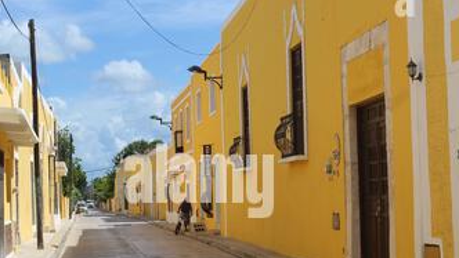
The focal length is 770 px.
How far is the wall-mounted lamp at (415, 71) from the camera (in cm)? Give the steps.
Opposite edges: (408, 60), (421, 81)
Actual size ~ 30.7 cm
Apparent size = sqrt((421 - 408)**2 + (81 - 60)**2) = 25 px
Distance from the camera = focal length * actual size / apparent size = 770 * 30.7 / 25 = 945.6 cm
